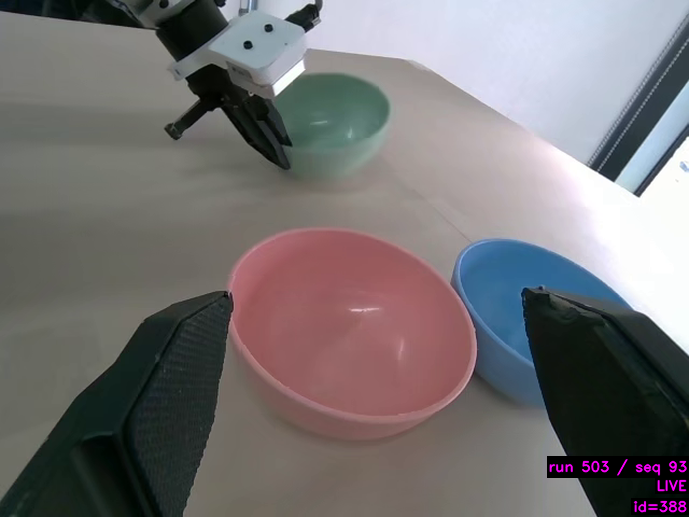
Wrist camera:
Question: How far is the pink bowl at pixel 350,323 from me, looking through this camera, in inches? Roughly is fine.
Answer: About 11 inches

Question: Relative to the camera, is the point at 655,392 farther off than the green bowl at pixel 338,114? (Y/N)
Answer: N

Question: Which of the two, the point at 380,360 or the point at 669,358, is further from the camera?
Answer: The point at 380,360

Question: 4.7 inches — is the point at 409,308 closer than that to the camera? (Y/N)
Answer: N

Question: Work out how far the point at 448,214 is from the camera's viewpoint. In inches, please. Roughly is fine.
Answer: About 17 inches

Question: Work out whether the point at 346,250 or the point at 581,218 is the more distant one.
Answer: The point at 581,218

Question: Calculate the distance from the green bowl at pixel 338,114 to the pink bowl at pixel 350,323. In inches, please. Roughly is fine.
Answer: About 10 inches

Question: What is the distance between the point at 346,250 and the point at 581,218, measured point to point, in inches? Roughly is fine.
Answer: About 15 inches

